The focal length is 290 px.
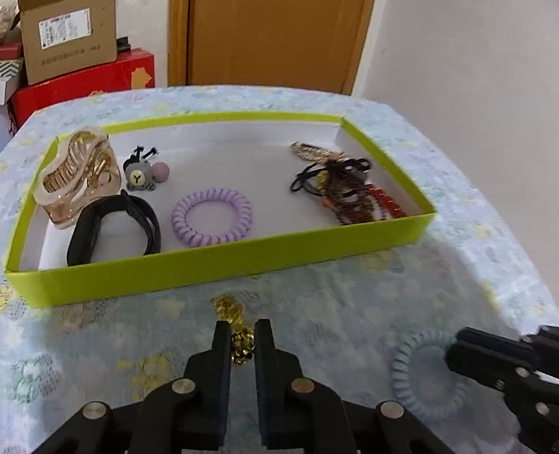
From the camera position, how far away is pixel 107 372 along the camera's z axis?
10.6 centimetres

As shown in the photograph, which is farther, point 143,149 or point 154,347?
point 143,149

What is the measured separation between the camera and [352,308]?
0.528 ft

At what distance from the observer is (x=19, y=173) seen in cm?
19.3

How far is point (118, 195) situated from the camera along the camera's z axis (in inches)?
6.36

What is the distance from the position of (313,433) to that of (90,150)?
20.7cm

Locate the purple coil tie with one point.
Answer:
(211, 216)

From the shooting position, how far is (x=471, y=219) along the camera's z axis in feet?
0.875

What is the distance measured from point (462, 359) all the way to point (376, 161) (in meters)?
0.180

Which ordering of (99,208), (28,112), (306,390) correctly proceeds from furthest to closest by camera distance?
(28,112) > (99,208) > (306,390)

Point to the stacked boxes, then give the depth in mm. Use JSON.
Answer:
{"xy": [66, 46], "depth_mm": 458}

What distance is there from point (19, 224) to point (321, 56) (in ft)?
4.196

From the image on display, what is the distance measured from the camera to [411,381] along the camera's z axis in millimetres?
133

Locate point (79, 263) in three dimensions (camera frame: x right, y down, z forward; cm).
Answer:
(-10.6, 1.8, 12.8)

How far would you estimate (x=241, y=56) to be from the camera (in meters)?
0.908

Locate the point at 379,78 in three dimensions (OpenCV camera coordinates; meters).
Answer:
(0.521, -0.750, 1.277)

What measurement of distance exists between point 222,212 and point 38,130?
284 mm

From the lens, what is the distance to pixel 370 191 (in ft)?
0.784

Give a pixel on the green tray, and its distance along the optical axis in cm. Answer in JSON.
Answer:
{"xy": [208, 267], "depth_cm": 14.2}

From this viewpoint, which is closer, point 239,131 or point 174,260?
point 174,260
